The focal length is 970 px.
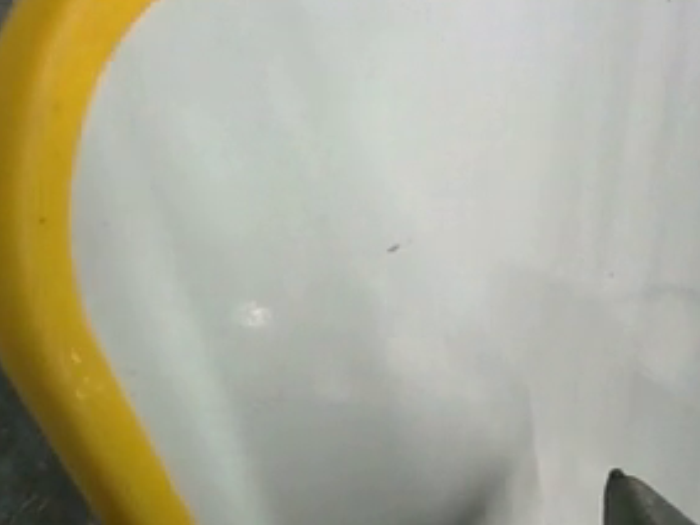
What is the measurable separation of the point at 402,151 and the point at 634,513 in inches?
2.32

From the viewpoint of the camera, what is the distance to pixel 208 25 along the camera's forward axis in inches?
3.38

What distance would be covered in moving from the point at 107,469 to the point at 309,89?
41 millimetres

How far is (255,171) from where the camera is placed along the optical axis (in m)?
0.094

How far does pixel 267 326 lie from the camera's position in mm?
98

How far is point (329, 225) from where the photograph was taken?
0.105m

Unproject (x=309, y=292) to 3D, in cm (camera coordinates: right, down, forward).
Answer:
(-0.4, 0.3, 10.3)

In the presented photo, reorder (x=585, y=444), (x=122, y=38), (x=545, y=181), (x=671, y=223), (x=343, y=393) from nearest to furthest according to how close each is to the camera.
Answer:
(x=122, y=38) → (x=343, y=393) → (x=545, y=181) → (x=585, y=444) → (x=671, y=223)

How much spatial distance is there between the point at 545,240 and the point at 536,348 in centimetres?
1.8

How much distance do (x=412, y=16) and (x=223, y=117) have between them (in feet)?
0.106

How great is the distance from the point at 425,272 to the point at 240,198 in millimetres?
37

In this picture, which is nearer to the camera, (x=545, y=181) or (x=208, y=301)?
(x=208, y=301)

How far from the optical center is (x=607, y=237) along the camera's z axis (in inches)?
6.82

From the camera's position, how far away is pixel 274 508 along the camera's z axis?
0.103m

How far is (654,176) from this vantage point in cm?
18.7

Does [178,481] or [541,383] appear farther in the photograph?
[541,383]

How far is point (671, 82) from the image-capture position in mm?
186

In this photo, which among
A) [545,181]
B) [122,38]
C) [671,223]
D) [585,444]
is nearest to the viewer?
[122,38]

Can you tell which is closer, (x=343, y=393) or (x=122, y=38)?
(x=122, y=38)

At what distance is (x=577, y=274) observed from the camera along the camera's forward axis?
0.537ft

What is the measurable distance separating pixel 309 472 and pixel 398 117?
41 millimetres

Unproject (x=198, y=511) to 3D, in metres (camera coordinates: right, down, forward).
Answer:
(-0.015, 0.024, 0.093)

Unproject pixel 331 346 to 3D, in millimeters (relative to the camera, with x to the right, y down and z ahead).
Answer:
(-2, 9, 108)
